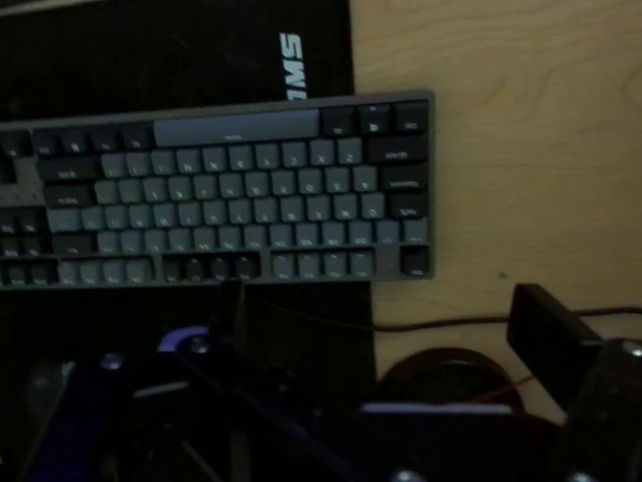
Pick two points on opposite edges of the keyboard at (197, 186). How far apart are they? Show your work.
True size ~ 12.7 cm
Edge pixels: (193, 109), (203, 283)
Apparent size = sqrt((203 - 193)**2 + (283 - 109)**2) = 174 px
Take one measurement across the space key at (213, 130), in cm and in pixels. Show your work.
True size ~ 11.8 cm
Edge pixels: (155, 134), (318, 123)
Apparent size = sqrt((318 - 155)**2 + (134 - 123)**2) = 163 px
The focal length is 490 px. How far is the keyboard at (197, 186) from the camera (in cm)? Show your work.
Distance from the camera = focal length * true size / apparent size = 490 * 12.7 / 174 = 35.8 cm
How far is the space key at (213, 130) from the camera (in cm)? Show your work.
Distance from the camera = focal length * true size / apparent size = 490 * 11.8 / 163 = 35.5 cm
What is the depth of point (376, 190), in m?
0.342
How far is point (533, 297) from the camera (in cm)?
14.7
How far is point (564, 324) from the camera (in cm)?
13.1
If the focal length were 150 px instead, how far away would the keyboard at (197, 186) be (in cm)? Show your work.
Distance from the camera = focal length * true size / apparent size = 150 * 12.7 / 174 = 10.9 cm
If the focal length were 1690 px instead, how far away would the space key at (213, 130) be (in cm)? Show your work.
Distance from the camera = focal length * true size / apparent size = 1690 * 11.8 / 163 = 122.3 cm
